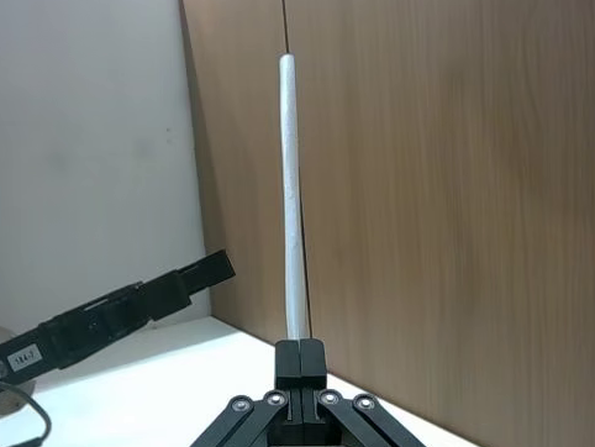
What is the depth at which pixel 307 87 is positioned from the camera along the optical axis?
61.6cm

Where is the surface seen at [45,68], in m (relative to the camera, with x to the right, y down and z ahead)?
(-0.429, -0.264, 0.806)

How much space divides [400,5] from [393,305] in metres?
0.31

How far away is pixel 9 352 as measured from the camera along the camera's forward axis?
0.814 feet

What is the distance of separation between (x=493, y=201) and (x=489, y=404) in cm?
18.9

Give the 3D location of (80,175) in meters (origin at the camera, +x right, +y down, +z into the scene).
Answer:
(-0.390, -0.086, 0.853)

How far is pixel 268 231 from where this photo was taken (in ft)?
2.50

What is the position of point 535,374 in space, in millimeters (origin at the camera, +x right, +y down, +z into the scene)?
(197, 126, 408)

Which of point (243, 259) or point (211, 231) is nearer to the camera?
point (243, 259)

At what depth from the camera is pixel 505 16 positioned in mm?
389

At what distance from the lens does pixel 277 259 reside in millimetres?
753

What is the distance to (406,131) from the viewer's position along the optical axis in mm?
490

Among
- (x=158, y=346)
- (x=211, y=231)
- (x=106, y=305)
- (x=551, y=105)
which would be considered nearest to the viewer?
(x=106, y=305)

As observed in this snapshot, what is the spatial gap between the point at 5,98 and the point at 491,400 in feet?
2.70

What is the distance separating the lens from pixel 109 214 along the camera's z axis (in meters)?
0.89

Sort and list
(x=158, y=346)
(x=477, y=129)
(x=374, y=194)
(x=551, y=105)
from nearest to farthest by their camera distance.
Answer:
(x=551, y=105) → (x=477, y=129) → (x=374, y=194) → (x=158, y=346)

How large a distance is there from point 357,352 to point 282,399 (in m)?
0.48

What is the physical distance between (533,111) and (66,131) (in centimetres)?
74.3

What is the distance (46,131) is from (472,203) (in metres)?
0.71

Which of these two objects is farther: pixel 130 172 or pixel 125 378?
pixel 130 172

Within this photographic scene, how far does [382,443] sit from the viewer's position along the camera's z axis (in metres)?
0.13

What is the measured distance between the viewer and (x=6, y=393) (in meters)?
0.26

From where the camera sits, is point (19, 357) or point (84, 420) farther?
point (84, 420)
